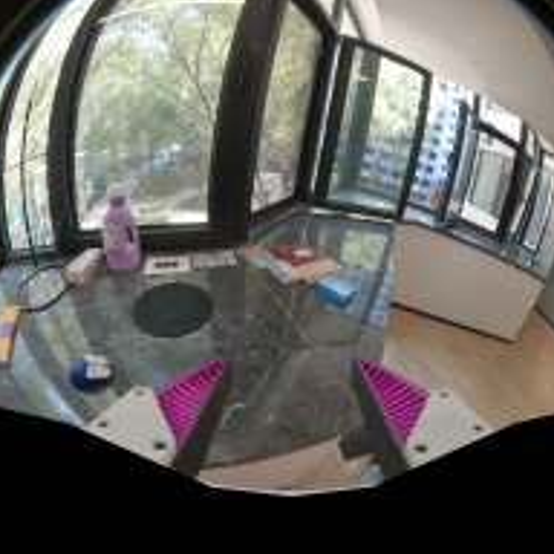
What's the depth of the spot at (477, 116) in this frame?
126 centimeters
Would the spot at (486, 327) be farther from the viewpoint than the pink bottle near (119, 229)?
yes
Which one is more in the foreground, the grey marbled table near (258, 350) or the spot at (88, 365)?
the spot at (88, 365)
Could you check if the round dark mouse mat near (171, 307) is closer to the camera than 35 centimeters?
no
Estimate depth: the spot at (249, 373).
48 centimeters
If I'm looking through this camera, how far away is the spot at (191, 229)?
84 centimeters
